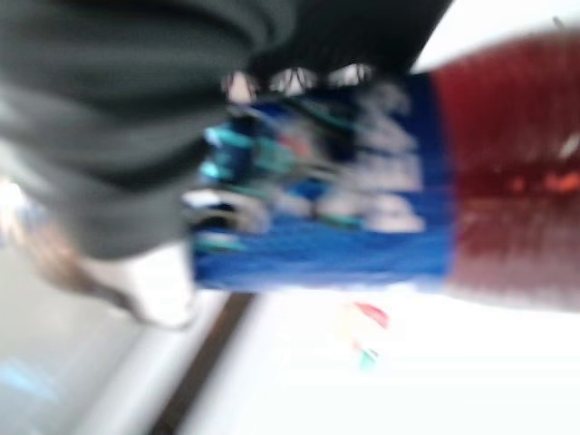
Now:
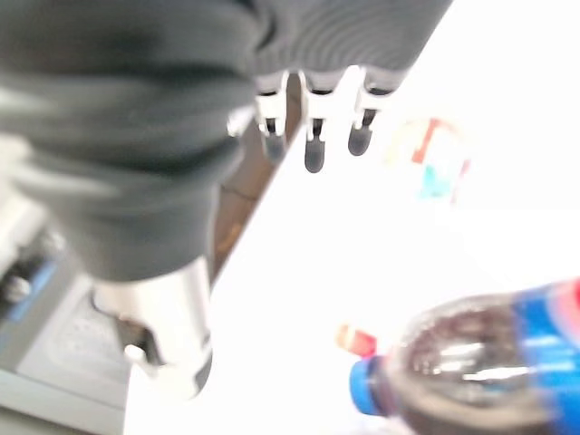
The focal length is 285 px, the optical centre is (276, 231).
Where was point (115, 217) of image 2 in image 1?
on the gripper
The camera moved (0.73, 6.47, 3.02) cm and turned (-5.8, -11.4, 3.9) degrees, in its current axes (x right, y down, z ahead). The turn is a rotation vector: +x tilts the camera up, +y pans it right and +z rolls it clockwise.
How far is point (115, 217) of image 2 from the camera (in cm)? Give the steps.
In image 1: it moves with the camera, so can't triangulate
Depth by eye ~ 6.7 cm
